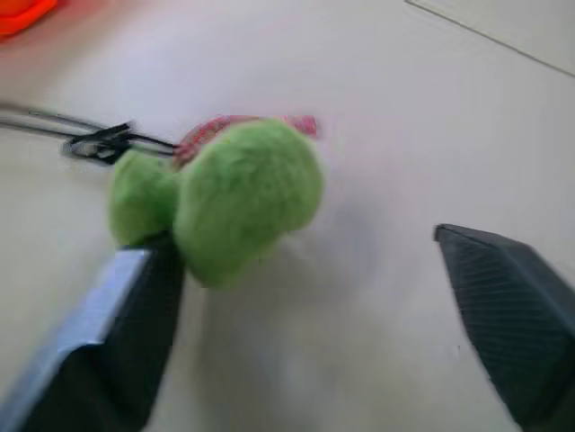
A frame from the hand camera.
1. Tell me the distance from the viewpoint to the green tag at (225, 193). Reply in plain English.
It's 81mm away.
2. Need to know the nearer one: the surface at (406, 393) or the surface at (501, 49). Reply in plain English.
the surface at (406, 393)
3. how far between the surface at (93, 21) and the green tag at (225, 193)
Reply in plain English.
Straight line: 168mm.
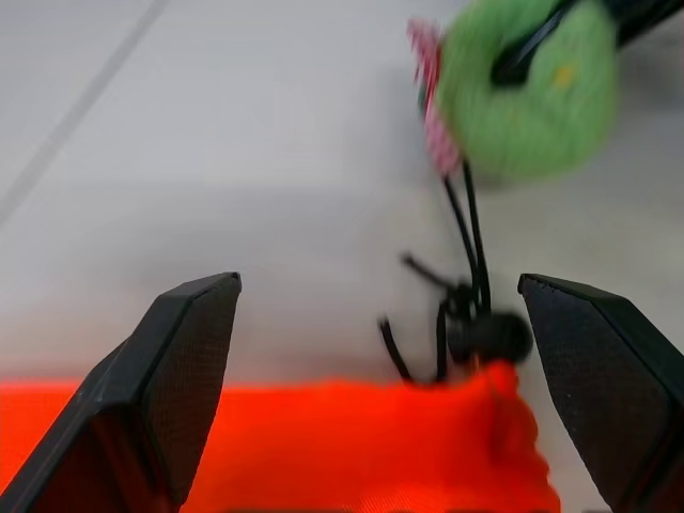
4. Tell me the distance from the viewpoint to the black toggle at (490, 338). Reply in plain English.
It's 108mm away.
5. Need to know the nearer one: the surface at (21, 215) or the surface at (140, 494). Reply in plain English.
the surface at (140, 494)
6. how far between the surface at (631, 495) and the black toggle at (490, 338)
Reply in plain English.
Straight line: 47mm.
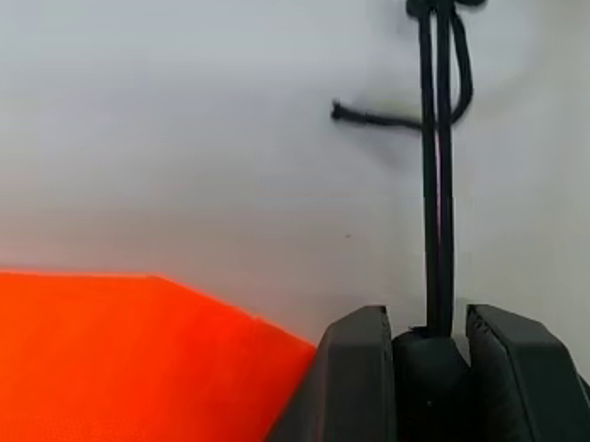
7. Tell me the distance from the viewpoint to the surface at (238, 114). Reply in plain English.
It's 131mm away.
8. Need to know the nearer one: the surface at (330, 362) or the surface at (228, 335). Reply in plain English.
the surface at (330, 362)
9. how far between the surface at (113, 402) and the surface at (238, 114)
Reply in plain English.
Straight line: 61mm.
